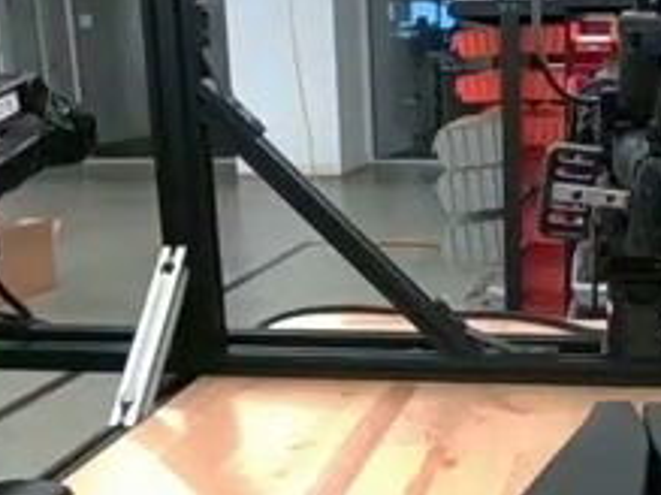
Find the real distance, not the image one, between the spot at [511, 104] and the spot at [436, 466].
Approx. 2278 mm

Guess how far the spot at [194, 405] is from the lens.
Approx. 781 mm

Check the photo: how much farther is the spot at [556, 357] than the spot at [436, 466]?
Approx. 132 mm

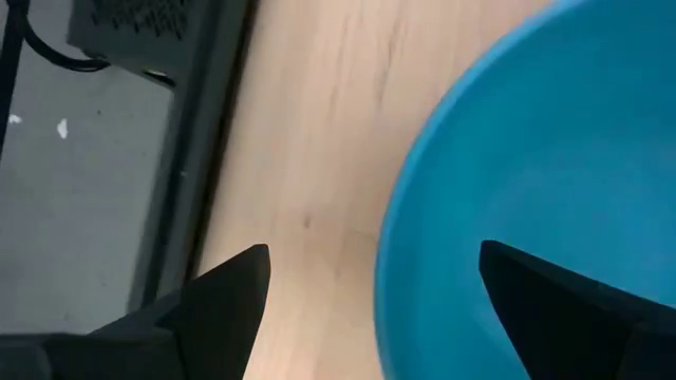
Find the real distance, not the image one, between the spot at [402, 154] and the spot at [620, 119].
Approx. 76 mm

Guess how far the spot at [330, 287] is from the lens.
Approx. 139 mm

